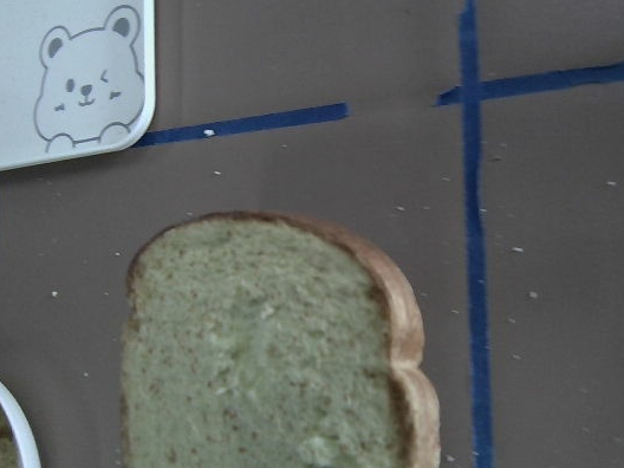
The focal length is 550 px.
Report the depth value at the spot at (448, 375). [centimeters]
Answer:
28.9 centimeters
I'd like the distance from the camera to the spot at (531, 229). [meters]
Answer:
0.276 meters
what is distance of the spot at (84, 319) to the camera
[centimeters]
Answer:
41.3 centimeters
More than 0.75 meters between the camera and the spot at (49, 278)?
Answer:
No
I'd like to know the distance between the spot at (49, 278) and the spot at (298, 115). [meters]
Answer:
0.241 meters
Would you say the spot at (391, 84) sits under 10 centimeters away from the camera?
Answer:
No
